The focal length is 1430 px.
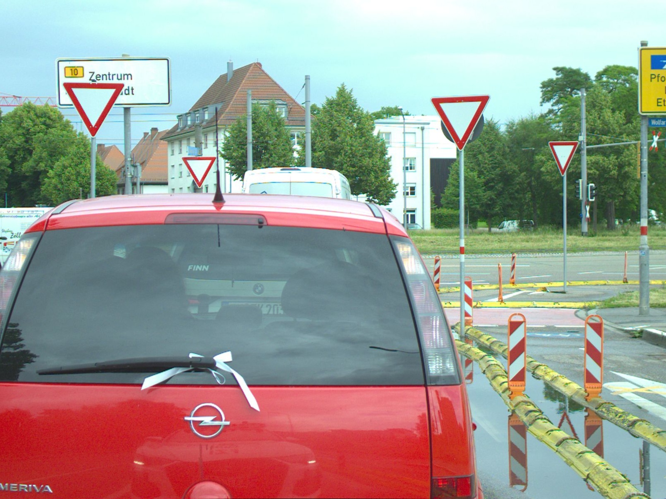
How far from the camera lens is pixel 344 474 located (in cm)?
395

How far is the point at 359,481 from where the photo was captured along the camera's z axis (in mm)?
3953

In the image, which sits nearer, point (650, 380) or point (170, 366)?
point (170, 366)

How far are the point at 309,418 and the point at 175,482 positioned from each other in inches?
16.1

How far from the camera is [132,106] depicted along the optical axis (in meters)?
23.1

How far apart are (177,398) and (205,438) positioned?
0.19m

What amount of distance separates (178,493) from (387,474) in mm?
581

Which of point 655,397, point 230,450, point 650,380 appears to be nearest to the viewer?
point 230,450

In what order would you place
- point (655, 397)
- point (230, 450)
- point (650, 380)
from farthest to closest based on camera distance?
point (650, 380) > point (655, 397) > point (230, 450)

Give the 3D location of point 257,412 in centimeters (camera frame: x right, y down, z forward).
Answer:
(-21, 45, 393)

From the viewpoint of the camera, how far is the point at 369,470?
397cm

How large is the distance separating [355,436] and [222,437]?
369 mm

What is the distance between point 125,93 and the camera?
62.2 feet

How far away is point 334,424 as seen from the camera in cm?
394

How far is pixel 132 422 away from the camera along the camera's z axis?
3.93 m

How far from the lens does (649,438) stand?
10.3 metres

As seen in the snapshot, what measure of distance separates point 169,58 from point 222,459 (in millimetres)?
19889

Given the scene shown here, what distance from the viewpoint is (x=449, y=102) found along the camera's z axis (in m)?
19.3

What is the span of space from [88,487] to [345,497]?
27.9 inches

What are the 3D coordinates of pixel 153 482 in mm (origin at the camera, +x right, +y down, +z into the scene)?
(-492, 635, 3909)

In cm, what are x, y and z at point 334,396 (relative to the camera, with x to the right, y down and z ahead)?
(0, 40, 394)

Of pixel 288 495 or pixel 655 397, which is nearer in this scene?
pixel 288 495
